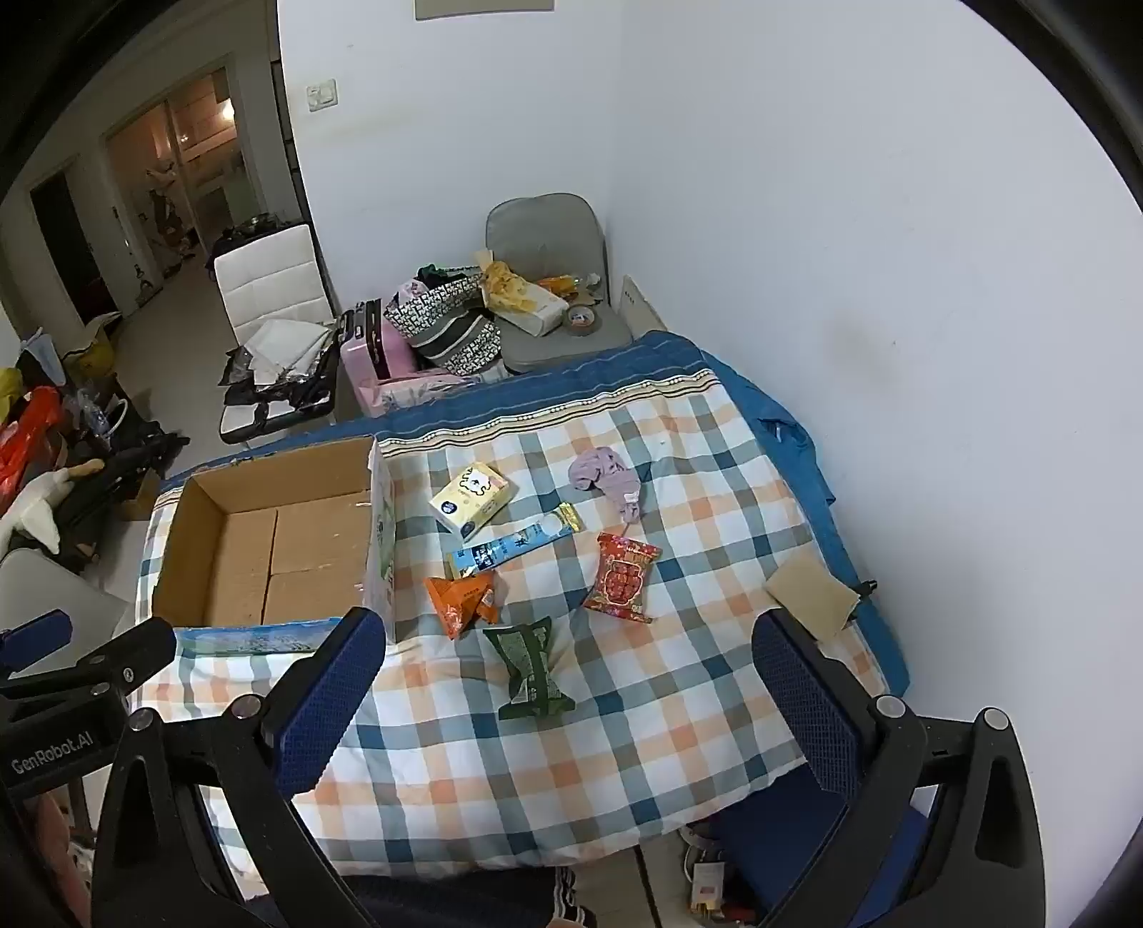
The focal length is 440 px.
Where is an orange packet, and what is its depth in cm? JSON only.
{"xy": [461, 599], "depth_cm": 47.4}
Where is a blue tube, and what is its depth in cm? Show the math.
Location: (515, 546)
Edges: (454, 567), (576, 514)
Size in pixels = sqrt((576 - 454)**2 + (567 - 514)**2) = 133 px
Actual size ~ 17.2 cm
Depth = focal length * actual size / size in pixels = 440 * 17.2 / 133 = 56.9 cm
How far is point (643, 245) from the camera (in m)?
1.11
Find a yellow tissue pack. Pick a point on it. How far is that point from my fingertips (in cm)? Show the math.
Where the fingertips would meet: at (570, 606), depth ~ 12.9 cm
Yellow tissue pack: at (472, 497), depth ~ 55.6 cm
Ahead = object depth - fingertip depth = 55.6 - 12.9 = 42.7 cm
Right of the fingertips ~ -12.2 cm
Down from the fingertips ~ -2.0 cm
Straight-line distance = sqrt(ahead**2 + right**2 + down**2) = sqrt(42.7**2 + (-12.2)**2 + (-2.0)**2) = 44.5 cm
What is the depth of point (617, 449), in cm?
63.0
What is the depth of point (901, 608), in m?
0.49
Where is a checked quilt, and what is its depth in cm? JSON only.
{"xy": [643, 714], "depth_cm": 45.0}
